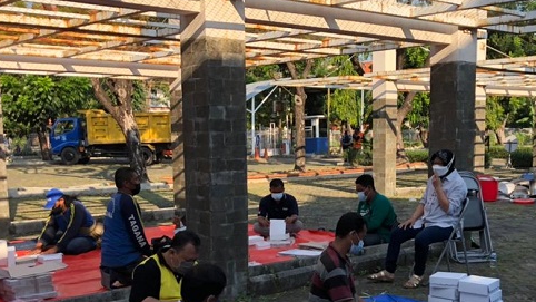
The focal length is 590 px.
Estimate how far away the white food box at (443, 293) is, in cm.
551.2
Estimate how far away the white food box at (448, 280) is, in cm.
552.0
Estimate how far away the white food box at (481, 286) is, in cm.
532.4
